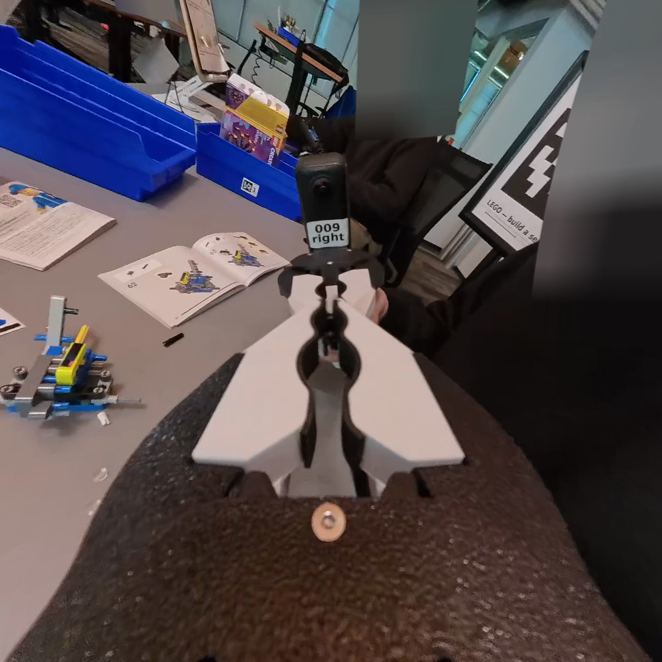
estimated depth of the point at (187, 561): 1.8 inches
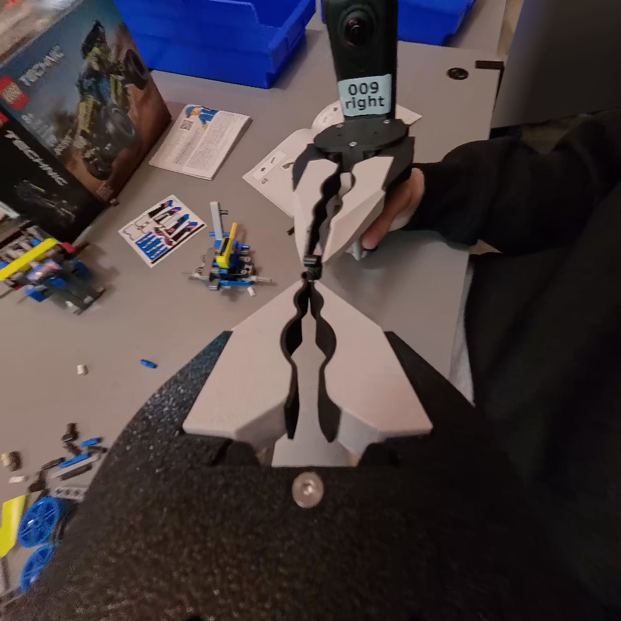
estimated depth of the point at (391, 198): 8.4 inches
